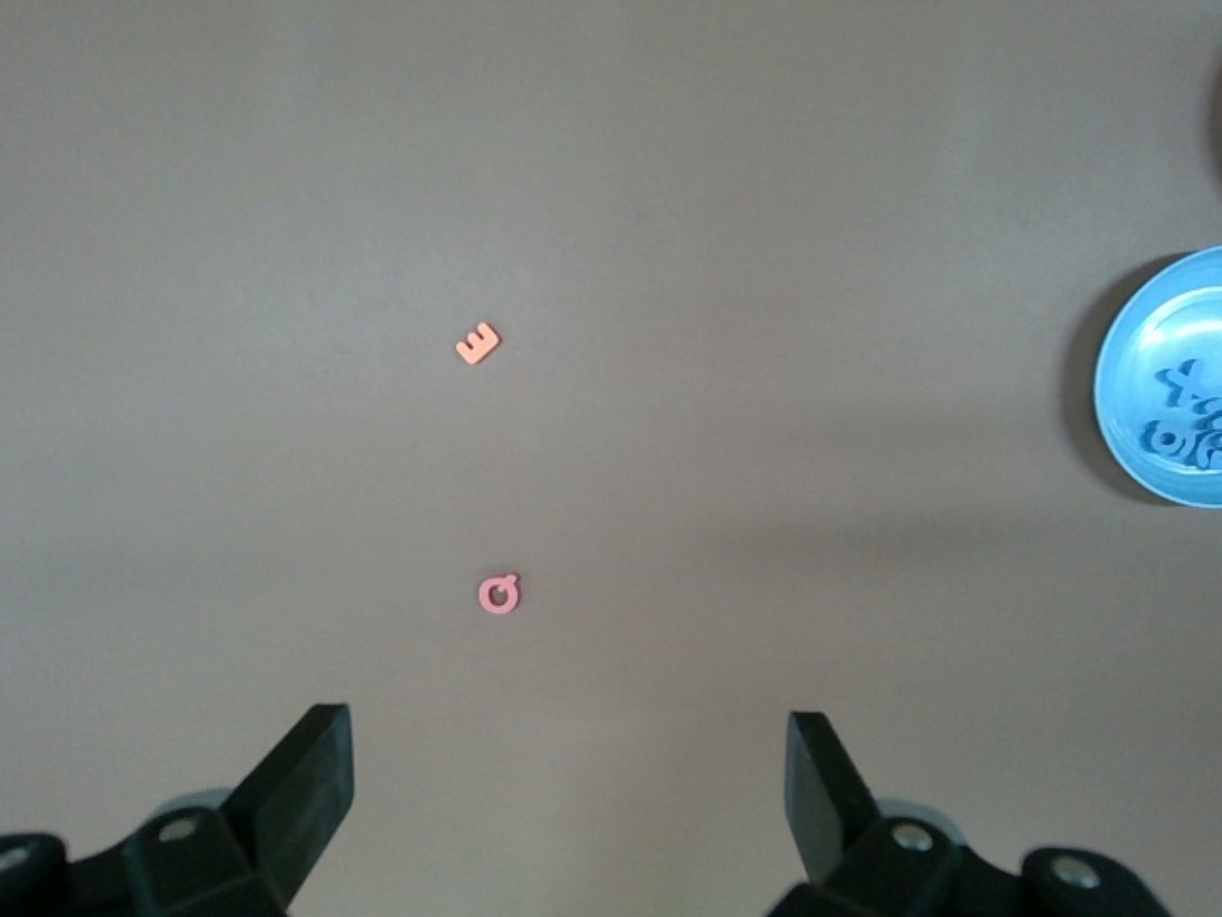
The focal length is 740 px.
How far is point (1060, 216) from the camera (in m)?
0.561
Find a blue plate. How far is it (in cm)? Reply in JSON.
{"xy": [1142, 354], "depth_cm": 56.7}
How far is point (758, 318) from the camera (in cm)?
58.5
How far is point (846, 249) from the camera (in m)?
0.573
